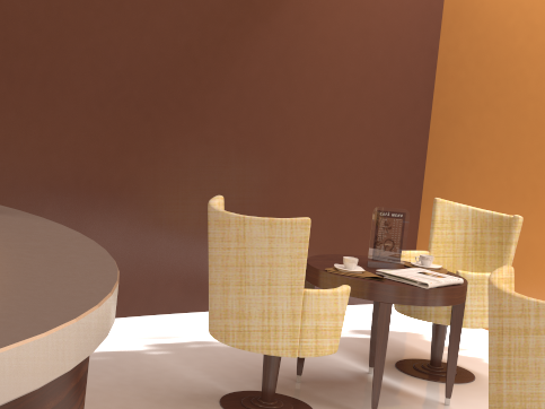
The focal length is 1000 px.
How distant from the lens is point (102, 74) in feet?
19.0

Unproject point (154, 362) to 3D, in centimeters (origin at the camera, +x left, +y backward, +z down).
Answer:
(67, -569, 88)

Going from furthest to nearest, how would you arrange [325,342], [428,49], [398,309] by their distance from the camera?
[428,49], [398,309], [325,342]

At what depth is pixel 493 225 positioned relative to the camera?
6.32 meters

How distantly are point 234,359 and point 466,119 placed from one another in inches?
103

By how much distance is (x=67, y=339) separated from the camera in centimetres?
188

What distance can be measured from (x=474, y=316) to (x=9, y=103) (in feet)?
9.49

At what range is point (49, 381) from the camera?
1.82 meters

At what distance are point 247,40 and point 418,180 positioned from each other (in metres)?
1.90

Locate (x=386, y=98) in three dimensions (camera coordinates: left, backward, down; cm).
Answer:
(-83, -733, -77)

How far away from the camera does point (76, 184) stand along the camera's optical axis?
5797mm

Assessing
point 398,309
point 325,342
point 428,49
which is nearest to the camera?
point 325,342

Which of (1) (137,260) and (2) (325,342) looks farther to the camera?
(1) (137,260)

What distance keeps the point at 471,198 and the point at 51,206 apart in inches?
122

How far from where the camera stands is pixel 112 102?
5.89 m

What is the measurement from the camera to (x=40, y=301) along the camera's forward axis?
6.62 feet

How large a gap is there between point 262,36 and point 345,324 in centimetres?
214

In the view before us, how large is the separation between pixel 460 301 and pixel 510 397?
1.84m

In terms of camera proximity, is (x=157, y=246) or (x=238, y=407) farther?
(x=157, y=246)

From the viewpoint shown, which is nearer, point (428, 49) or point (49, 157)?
point (49, 157)

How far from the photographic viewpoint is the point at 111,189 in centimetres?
599

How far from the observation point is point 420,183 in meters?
7.64

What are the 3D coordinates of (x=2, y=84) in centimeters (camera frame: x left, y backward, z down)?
(146, -531, -65)
